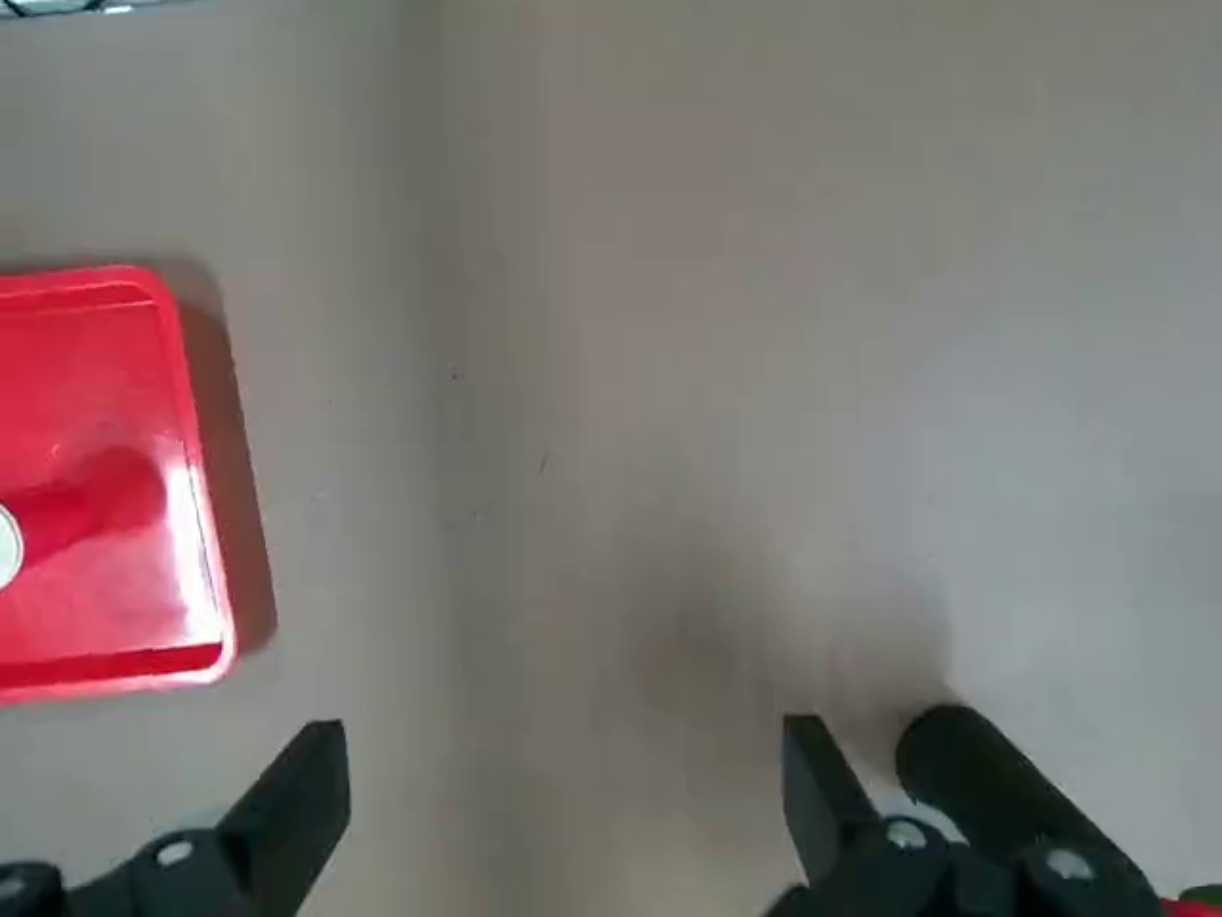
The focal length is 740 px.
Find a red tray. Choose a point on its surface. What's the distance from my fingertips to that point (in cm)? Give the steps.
Where the fingertips would meet: pixel (572, 721), depth ≈ 15.6 cm
Red tray: pixel (117, 600), depth ≈ 61.7 cm
Ahead = object depth − fingertip depth = 61.7 − 15.6 = 46.1 cm
Right of the fingertips ≈ -40.9 cm
Down from the fingertips ≈ 6.2 cm
Straight-line distance = √(ahead² + right² + down²) = √(46.1² + (-40.9)² + 6.2²) = 61.9 cm
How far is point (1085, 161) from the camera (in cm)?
56.0
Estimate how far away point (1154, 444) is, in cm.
59.1
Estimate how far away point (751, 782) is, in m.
0.637
